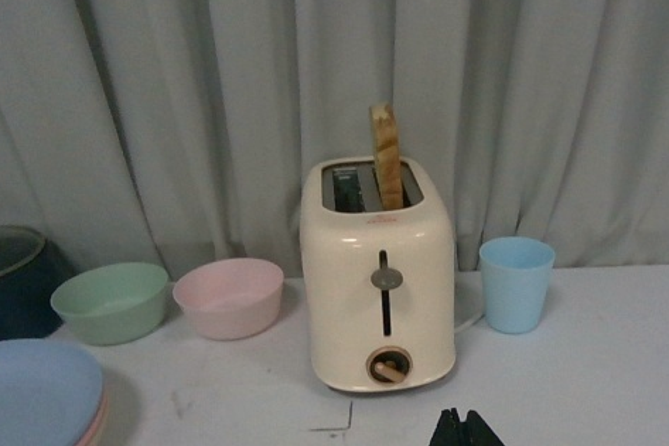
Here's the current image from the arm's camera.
- If the image were wrongly displayed as its mirror image, which way would one look from the toaster at x=376, y=265 to find the blue cup at x=505, y=288, left or right?
- left
- Would a hand coming straight in from the right edge of the frame pass the blue cup at x=505, y=288's horizontal position before reaching the toaster at x=376, y=265's?
- yes
- If this photo were rotated 180 degrees, which side would the green bowl at x=118, y=290 be on, left or right?
- right
- Which would less easily pass through a narrow gap, the toaster at x=376, y=265 or the blue cup at x=505, y=288?
- the toaster
- Along a one-metre shelf, which could you line up fewer of, end to end: the blue cup at x=505, y=288 or the toaster at x=376, y=265?
- the toaster
- If this photo were rotated 90 degrees clockwise, would the green bowl at x=118, y=290 end up nearer the top or bottom?
- top
